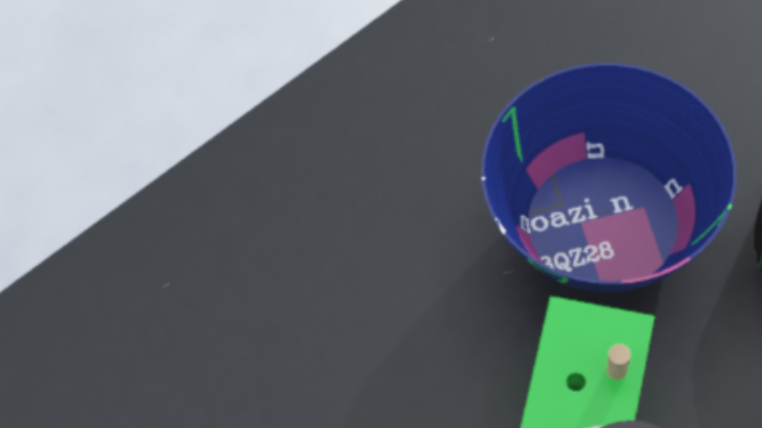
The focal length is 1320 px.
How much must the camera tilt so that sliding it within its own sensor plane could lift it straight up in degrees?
61 deg.

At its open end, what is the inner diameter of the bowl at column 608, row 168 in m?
0.096 m.

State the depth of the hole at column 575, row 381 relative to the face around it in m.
0.013 m.

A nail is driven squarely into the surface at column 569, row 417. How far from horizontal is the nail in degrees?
90 deg.

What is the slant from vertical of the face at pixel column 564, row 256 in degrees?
90 deg.

